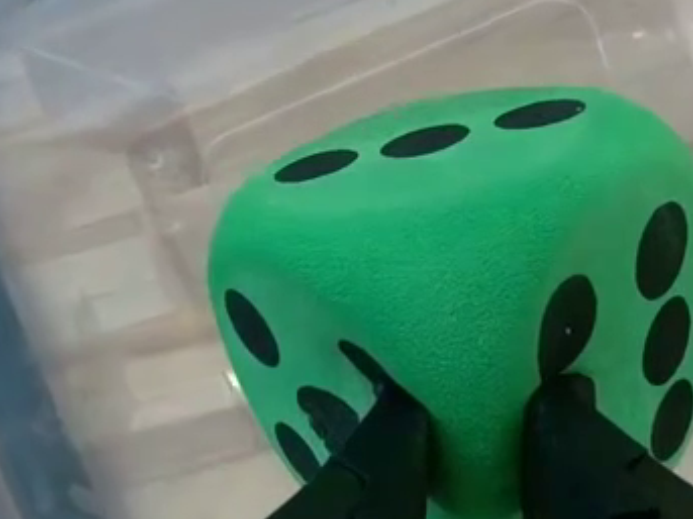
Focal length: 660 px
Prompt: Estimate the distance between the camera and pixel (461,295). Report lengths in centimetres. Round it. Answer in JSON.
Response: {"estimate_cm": 9}

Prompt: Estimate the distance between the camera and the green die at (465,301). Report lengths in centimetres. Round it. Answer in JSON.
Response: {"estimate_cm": 9}

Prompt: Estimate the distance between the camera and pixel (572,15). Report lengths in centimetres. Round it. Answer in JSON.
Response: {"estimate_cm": 22}

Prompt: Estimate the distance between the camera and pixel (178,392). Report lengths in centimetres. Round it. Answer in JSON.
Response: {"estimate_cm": 28}

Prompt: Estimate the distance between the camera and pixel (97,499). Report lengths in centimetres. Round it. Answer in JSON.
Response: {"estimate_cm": 30}

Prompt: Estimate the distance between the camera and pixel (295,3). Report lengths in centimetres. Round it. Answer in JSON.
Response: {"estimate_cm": 24}

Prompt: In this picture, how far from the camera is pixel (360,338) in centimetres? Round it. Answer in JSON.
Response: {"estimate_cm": 9}

